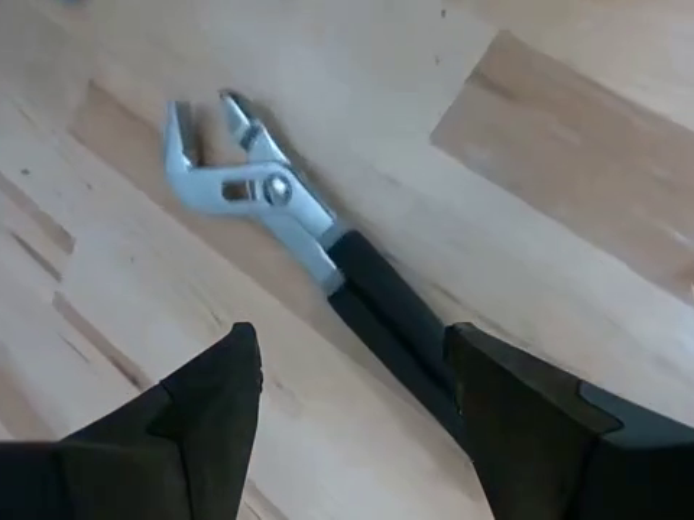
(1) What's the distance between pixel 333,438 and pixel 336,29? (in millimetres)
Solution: 167 mm
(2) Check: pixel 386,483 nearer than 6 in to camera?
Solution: Nope
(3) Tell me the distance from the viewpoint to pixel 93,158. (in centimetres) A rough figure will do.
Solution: 22 cm
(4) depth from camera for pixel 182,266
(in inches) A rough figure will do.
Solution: 8 in
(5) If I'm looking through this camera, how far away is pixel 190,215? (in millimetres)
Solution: 210 mm
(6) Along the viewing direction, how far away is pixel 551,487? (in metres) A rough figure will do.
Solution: 0.07 m
